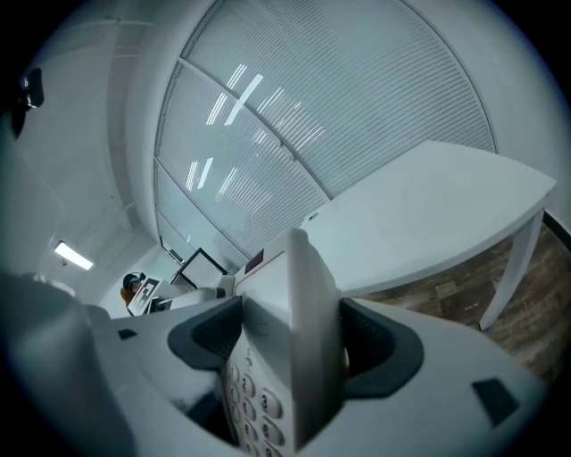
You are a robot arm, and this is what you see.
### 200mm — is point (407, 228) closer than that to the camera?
No.

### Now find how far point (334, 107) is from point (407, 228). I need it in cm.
Roughly 64.9cm in a straight line.

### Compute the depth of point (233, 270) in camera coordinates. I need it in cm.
Around 186.9cm.

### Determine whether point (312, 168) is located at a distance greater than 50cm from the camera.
Yes.

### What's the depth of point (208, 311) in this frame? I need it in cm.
Somewhere near 6.7cm.

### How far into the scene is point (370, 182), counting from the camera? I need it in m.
0.559m, roughly.

